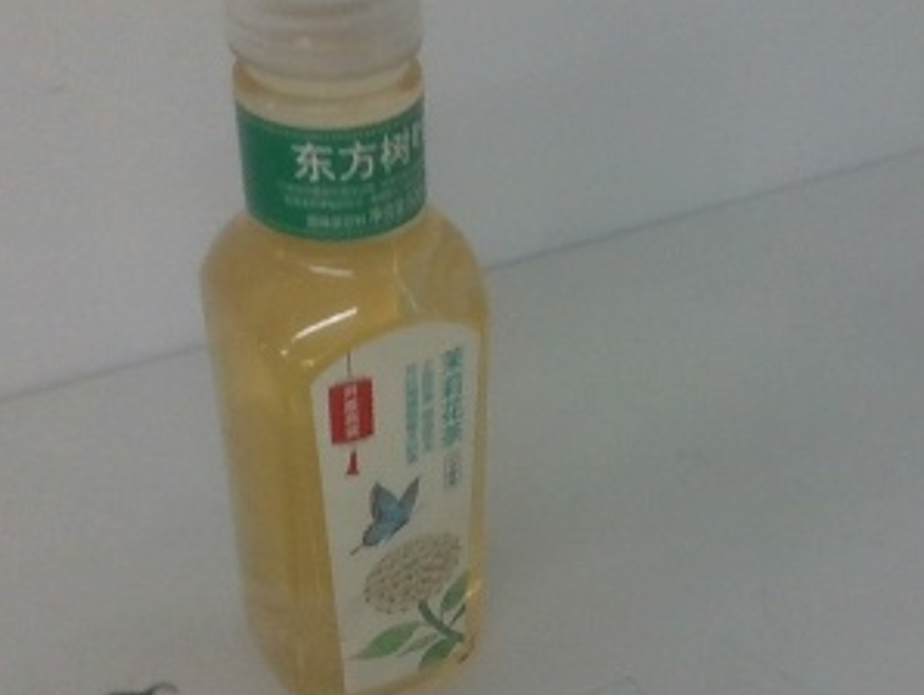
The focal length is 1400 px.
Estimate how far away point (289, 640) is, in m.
0.383
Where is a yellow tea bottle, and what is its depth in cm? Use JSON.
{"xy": [351, 367], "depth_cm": 31.9}
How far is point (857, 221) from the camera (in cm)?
62.0
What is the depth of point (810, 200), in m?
0.634
